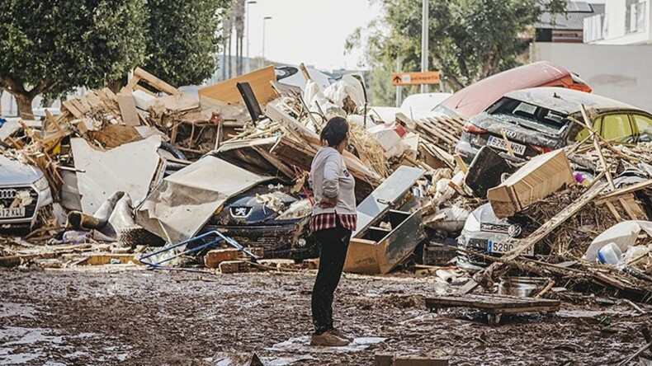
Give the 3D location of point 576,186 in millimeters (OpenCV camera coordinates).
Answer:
(2921, 43, 12875)

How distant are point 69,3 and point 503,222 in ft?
57.0

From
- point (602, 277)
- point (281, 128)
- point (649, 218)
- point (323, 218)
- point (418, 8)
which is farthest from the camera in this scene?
point (418, 8)

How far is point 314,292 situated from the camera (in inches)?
346

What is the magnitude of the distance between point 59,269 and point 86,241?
3.27 metres

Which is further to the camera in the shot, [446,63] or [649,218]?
[446,63]

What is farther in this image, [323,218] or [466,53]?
[466,53]

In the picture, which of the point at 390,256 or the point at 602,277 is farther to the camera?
the point at 390,256

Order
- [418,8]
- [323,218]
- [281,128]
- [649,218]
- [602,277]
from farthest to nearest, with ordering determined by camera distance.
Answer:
[418,8], [281,128], [649,218], [602,277], [323,218]

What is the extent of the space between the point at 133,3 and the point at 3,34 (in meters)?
3.53

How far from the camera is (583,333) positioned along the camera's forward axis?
29.5 ft

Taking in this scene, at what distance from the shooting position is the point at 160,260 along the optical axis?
1411 cm

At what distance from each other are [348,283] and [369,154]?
14.7ft

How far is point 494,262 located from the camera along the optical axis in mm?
11555

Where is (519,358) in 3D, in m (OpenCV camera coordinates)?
(1.39, 1.27, 7.93)

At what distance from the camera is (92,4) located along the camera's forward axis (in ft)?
91.4

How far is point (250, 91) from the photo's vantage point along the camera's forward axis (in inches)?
727

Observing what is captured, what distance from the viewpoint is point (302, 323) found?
9.59 m

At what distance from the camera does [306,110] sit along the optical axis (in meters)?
17.0

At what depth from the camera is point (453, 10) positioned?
178 feet

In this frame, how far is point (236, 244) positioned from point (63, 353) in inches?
229

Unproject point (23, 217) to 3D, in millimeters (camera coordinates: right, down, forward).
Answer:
(-4503, 510, 16438)

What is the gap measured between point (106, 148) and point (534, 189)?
938cm
